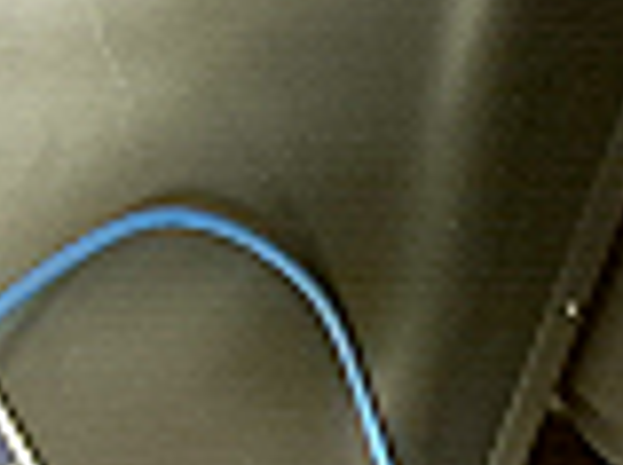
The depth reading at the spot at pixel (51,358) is 18.1 cm.
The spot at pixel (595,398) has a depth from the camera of 16.4 cm.
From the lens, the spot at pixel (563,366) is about 17.8 cm away.
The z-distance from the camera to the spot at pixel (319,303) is 18.5 cm.
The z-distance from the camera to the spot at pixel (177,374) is 18.8 cm.
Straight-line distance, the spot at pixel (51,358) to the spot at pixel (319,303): 6.6 cm.
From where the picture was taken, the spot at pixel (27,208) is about 17.4 cm away.
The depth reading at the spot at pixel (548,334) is 16.6 cm.
